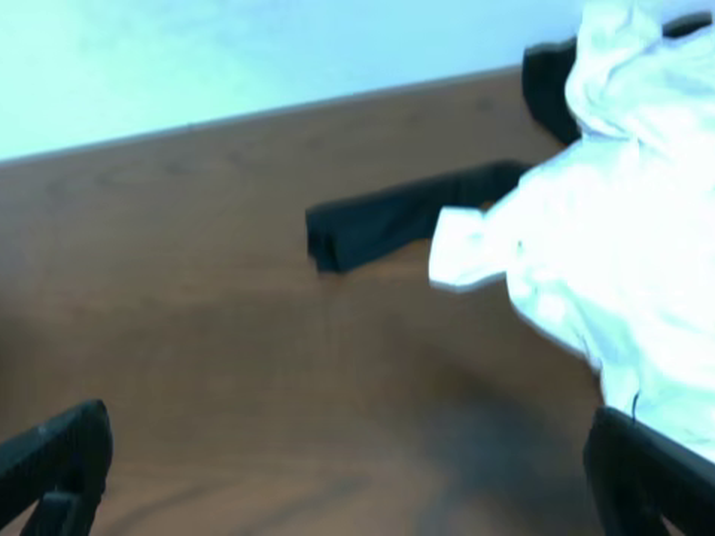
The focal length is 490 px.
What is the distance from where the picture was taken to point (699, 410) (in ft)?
1.02

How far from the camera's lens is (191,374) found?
0.43 meters

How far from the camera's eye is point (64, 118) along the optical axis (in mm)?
728

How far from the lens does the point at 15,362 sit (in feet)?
1.56

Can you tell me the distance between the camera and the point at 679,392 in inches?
12.60

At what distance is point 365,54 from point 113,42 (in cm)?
33.9

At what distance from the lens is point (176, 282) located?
50.9 cm

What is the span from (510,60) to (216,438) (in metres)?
0.59

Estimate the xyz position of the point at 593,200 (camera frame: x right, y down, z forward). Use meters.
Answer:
(0.203, -0.058, 0.417)

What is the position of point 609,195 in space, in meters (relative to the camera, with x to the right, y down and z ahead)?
(0.217, -0.062, 0.418)

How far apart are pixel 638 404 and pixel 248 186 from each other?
465mm

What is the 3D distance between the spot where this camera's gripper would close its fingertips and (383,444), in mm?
275

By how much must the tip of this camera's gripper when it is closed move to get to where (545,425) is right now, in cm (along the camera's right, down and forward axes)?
(13.4, 7.6, 24.5)

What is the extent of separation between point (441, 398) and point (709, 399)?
0.567ft

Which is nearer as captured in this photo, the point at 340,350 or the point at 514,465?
the point at 514,465

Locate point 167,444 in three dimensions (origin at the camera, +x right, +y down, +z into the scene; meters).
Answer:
(-0.153, 0.142, 0.385)

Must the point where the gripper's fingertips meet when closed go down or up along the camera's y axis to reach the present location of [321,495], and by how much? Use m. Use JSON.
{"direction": "down", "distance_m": 0.124}

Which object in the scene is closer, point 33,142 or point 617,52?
point 617,52

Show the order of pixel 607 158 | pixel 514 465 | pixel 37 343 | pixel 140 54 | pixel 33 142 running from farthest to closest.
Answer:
pixel 33 142 > pixel 140 54 > pixel 37 343 > pixel 607 158 > pixel 514 465

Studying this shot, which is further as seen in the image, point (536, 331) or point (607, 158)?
point (607, 158)

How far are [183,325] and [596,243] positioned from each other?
1.241 feet

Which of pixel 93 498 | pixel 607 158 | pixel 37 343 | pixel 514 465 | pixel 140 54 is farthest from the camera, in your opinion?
pixel 140 54

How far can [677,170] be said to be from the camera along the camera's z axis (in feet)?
1.38

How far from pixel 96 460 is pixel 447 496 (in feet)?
0.92

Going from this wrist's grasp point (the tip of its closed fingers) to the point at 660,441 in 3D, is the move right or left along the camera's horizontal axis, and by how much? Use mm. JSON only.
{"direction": "right", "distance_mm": 51}

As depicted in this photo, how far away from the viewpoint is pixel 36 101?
0.71m

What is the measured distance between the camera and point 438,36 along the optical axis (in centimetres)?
62.7
